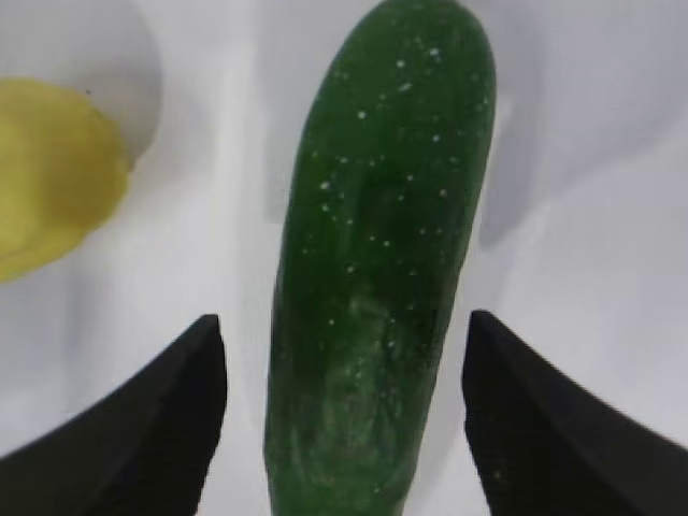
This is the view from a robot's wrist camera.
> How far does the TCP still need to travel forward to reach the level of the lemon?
14 mm.
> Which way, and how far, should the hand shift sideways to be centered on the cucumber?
8 mm to the right.
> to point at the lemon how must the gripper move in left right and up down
64 mm to the left, 37 mm up.
